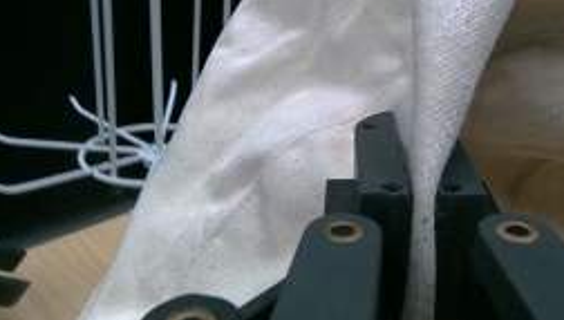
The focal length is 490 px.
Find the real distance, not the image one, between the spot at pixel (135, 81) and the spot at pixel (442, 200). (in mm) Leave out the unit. 1469
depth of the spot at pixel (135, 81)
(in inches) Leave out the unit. 57.5
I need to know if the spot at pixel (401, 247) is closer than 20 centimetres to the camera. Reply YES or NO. YES
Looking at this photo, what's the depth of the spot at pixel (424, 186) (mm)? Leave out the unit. 80
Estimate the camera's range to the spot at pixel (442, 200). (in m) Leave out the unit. 0.077
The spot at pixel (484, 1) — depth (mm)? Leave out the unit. 81
